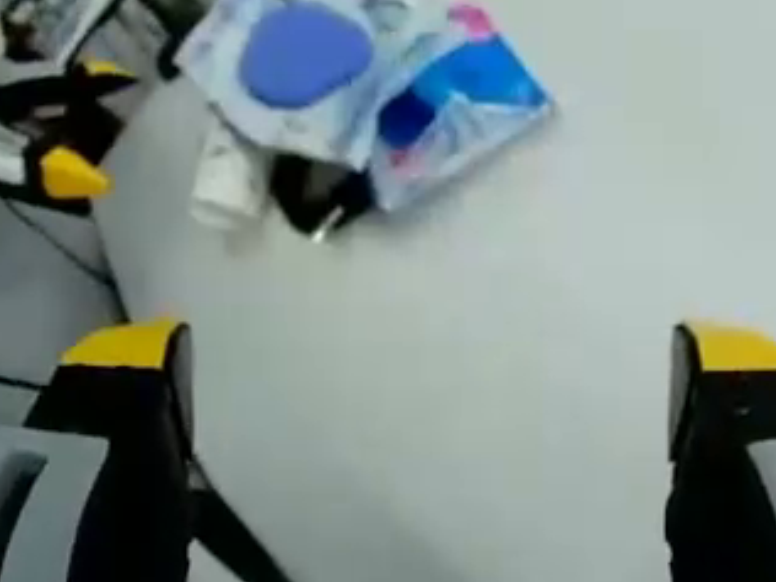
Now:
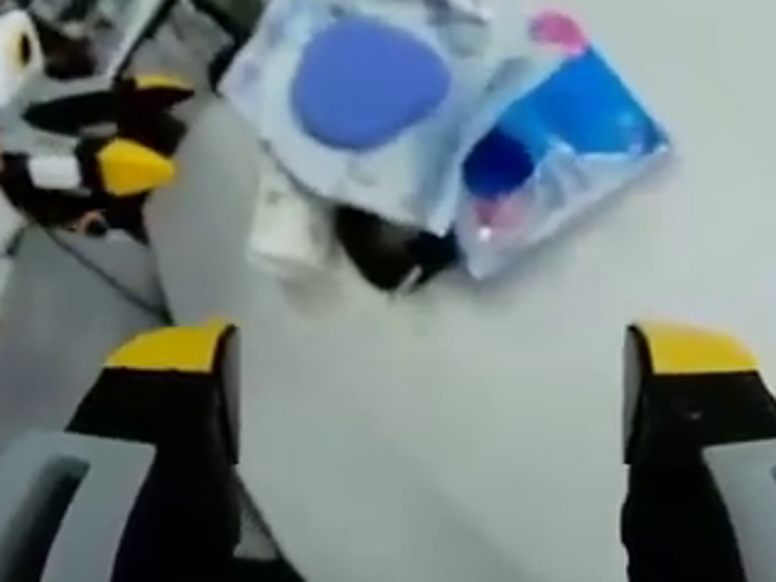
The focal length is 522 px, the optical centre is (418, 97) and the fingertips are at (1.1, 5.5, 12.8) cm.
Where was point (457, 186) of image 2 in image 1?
[372, 130]
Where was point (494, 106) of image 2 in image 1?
[408, 71]
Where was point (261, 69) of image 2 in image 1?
[213, 44]
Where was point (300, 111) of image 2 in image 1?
[246, 77]
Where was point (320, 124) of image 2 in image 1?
[262, 87]
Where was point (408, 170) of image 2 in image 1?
[333, 119]
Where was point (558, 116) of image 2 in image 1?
[460, 77]
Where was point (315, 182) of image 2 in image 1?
[255, 134]
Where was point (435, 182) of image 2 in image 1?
[354, 124]
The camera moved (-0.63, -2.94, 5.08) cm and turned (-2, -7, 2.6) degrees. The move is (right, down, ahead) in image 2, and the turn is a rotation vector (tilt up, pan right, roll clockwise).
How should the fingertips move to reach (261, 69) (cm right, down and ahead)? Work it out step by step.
Match in image 1: (213, 44)
Lens distortion: too large to triangulate
Depth by eye ≈ 33.8 cm
Right of the camera ≈ -10.5 cm
Down from the camera ≈ -1.9 cm
Offset = (right, down, depth) - fingertips = (-10.5, -1.9, 33.8) - (1.1, 5.5, 12.8) = (-11.6, -7.4, 21.0) cm
If I closed now, would that point be between the fingertips? no
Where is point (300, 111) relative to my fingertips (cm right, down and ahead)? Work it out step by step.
Match in image 1: (246, 77)
Lens distortion: small
Without the rotation = (246, 77) rotated by (2, 7, -2.6) degrees = (313, 66)
Parallax in y = 66 - 111 = -45 px
Pixels from centre = 66 - 97 = -31 px
Depth = (focal length * move down - pixels from centre * move ahead) / parallax = (522 * (-2.94) - (-31) * 5.08) / (-45) = (-1534.68 - (-157.48)) / (-45) = -1377.2 / (-45) = 30.6 cm
Right of the camera = (x - centre x) * depth / focal length = (300 - 418) * 30.6 / 522 = -6.9 cm
Down from the camera = (y - centre y) * depth / focal length = (111 - 97) * 30.6 / 522 = 0.8 cm
Offset = (right, down, depth) - fingertips = (-6.9, 0.8, 30.6) - (1.1, 5.5, 12.8) = (-8.0, -4.7, 17.8) cm
If I closed now, would that point be between the fingertips? no
